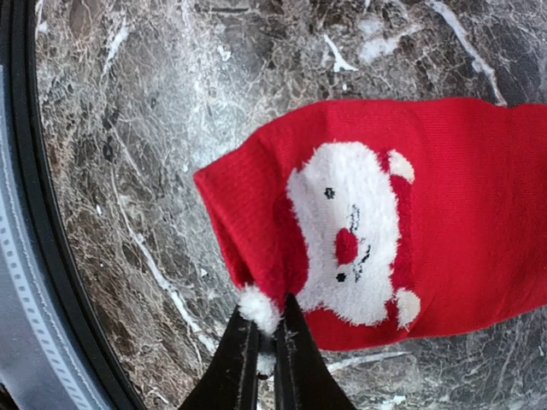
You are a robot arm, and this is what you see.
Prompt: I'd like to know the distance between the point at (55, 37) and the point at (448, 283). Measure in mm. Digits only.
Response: 249

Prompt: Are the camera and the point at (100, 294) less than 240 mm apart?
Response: Yes

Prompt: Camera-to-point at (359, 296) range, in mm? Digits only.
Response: 89

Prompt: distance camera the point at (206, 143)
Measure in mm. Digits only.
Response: 117

